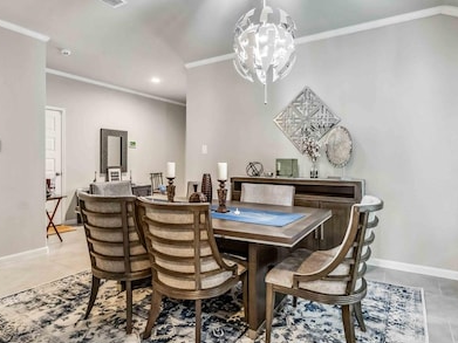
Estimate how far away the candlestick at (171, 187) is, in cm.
268.0
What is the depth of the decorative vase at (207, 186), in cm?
265.0
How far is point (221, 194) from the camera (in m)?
2.514
